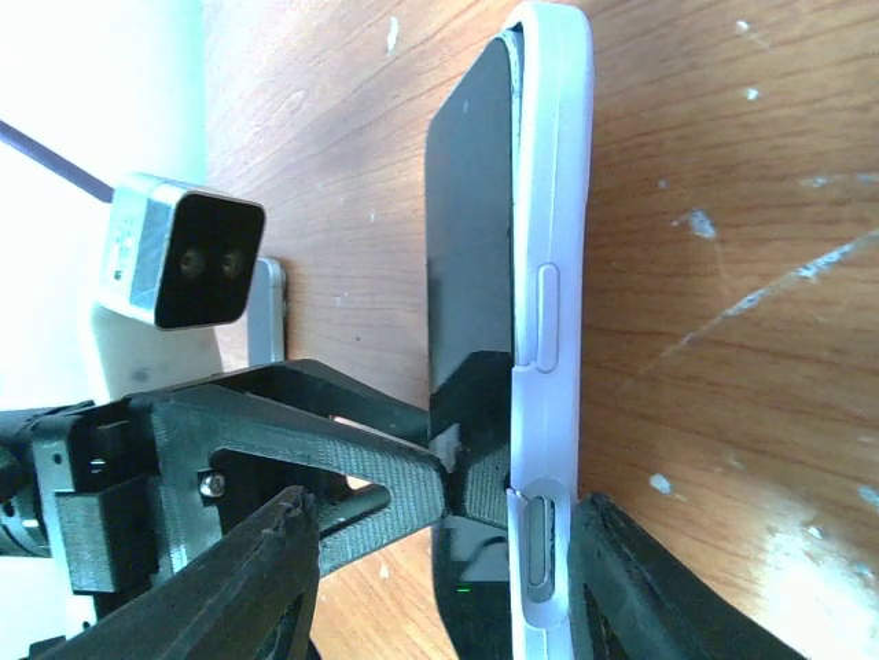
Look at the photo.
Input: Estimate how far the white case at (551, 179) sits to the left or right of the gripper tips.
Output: My estimate is 1.7 cm right.
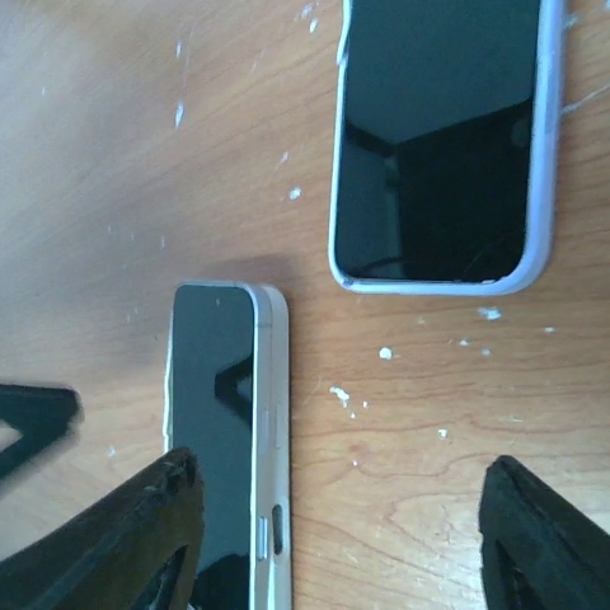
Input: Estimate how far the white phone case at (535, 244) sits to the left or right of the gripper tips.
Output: My estimate is 5.0 cm right.
